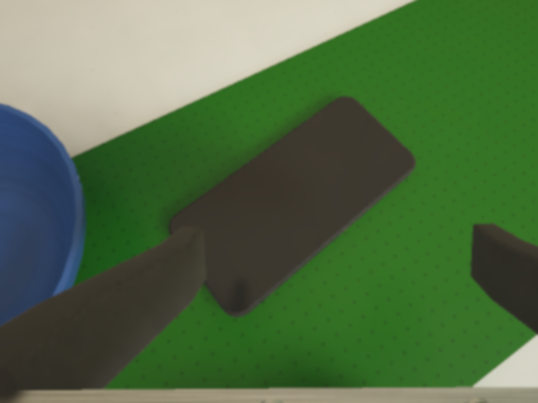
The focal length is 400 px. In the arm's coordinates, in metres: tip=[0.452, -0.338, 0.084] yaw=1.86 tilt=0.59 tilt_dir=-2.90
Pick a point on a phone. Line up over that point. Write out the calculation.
Phone: pixel (293, 201)
Going straight down, the gripper lands at: (325, 280)
Gap right in the picture ≈ -0.019 m
Gap up in the picture ≈ 0.044 m
Picture right, in the arm's axes = (cos(yaw), sin(yaw)) = (cos(1.86), sin(1.86)) = (-0.285, 0.958)
Picture up, in the arm's axes = (-sin(yaw), cos(yaw)) = (-0.958, -0.285)
Move = gap right × picture right + gap up × picture up = -0.019 × (-0.285, 0.958) + 0.044 × (-0.958, -0.285) = (-0.037, -0.031) m
New position = tip + move = (0.452, -0.338) + (-0.037, -0.031) = (0.415, -0.369) m
Distance to move = √((-0.037)² + (-0.031)²) = 0.048 m
Lined up before the move (within 0.02 m)? 0.048 ≥ 0.02, so no
